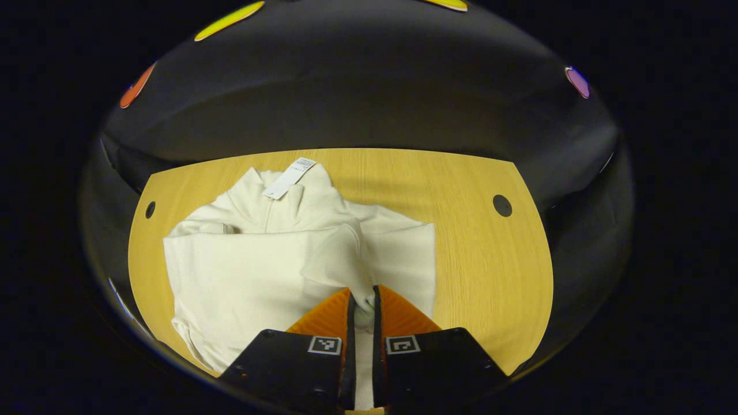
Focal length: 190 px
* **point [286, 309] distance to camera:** 16.5 centimetres
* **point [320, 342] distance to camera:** 6.2 centimetres
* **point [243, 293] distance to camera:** 16.9 centimetres
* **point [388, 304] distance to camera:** 11.2 centimetres
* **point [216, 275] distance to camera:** 17.4 centimetres
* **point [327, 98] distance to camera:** 20.4 centimetres
